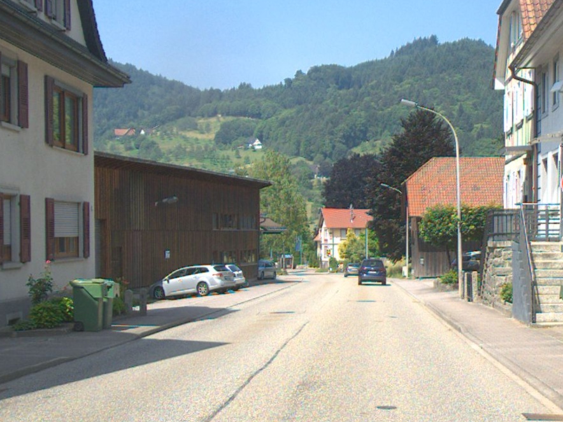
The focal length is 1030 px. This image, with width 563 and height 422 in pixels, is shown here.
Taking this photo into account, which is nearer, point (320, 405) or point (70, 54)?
point (320, 405)

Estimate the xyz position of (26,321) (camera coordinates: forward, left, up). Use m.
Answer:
(22.12, 5.34, -2.24)

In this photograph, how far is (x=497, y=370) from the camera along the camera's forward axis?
1472cm

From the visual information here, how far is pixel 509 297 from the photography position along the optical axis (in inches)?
1163

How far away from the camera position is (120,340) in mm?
21090

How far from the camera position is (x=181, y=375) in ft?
46.0

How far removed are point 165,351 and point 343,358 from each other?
378 cm

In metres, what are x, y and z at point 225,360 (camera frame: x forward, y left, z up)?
(15.91, 0.86, -2.20)

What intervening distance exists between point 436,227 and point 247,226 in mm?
28823

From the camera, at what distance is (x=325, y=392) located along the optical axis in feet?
39.4

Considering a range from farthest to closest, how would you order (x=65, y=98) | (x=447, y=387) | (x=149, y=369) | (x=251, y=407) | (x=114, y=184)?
(x=114, y=184)
(x=65, y=98)
(x=149, y=369)
(x=447, y=387)
(x=251, y=407)

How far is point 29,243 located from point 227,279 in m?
27.7

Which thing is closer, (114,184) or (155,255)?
(114,184)

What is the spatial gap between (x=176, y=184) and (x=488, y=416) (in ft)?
172

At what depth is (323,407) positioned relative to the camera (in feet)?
35.7

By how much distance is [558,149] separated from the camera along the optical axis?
87.9ft

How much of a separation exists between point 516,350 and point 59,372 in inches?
300

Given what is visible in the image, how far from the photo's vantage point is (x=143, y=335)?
74.5ft

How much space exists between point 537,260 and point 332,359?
33.1ft

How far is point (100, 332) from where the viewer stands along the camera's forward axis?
74.1 feet

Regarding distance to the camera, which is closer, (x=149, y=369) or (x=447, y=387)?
(x=447, y=387)

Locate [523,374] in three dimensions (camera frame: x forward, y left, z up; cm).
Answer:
(1397, -336, -216)

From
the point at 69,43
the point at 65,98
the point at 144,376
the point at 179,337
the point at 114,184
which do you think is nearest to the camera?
the point at 144,376
